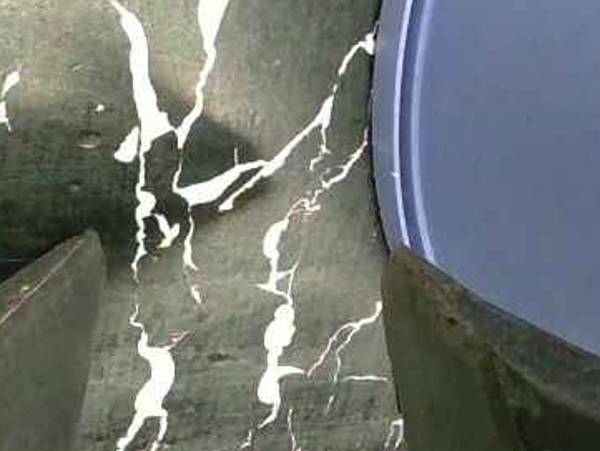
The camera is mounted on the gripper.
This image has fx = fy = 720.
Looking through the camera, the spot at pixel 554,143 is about 15.9 centimeters away.
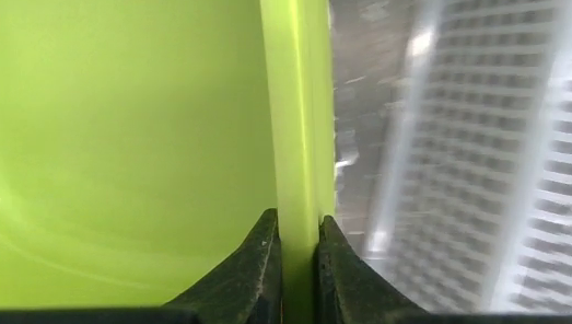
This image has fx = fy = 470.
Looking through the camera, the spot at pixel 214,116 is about 18.3 centimeters away.
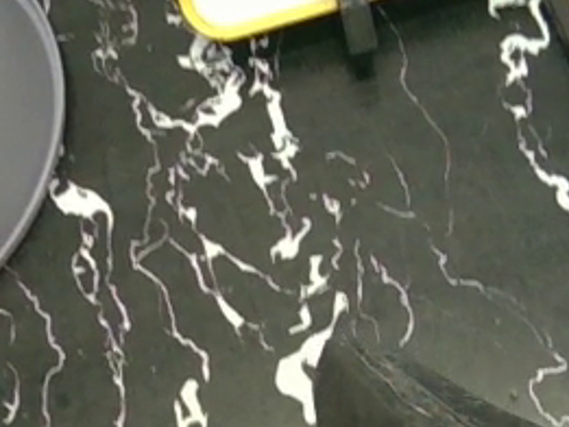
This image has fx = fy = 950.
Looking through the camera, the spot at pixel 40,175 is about 44.7 centimeters away.
